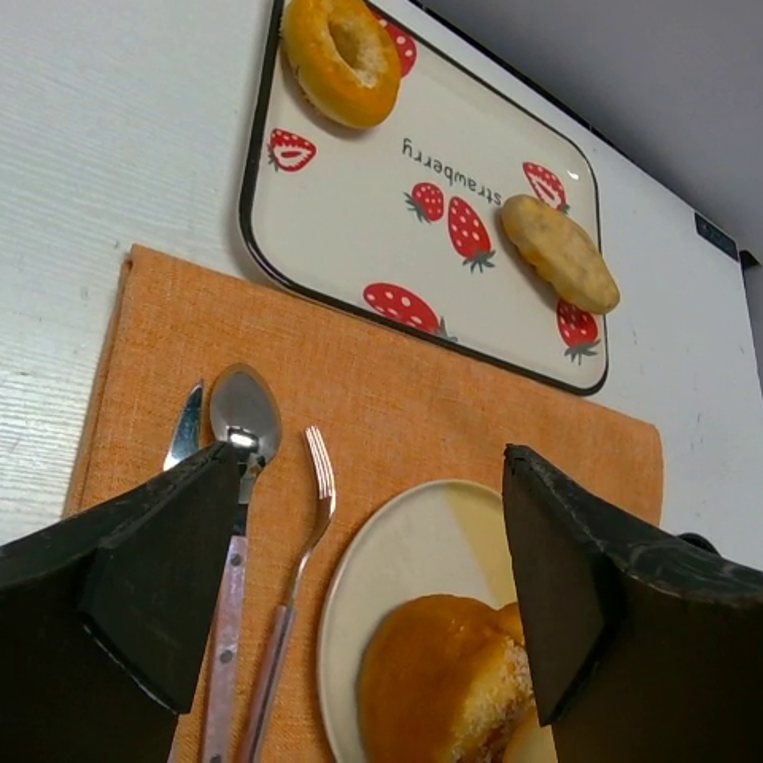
The fingertips would draw level with the bread seen at (552,242) after a forward move of 34 centimeters.
The lateral offset of the bread seen at (552,242) from the gripper fingertips is 14 centimeters to the right.
The distance separating the plate seen at (436,539) from the fingertips is 27 centimeters.
